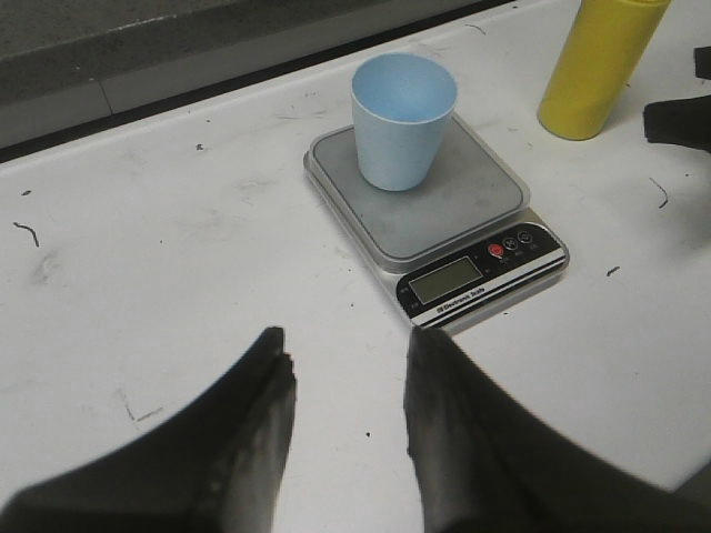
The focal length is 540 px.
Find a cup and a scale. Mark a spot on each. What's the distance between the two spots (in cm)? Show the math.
Cup: pixel (403, 93), depth ~ 42.1 cm
Scale: pixel (458, 249), depth ~ 42.2 cm
Offset across the image ~ 12.7 cm
Depth offset = 42.2 - 42.1 = 0.1 cm
Total distance = sqrt(offset across the image**2 + depth offset**2) = sqrt(12.7**2 + 0.1**2) = 12.7 cm
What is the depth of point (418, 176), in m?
0.423
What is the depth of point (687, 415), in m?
0.374
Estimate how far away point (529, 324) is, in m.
0.411
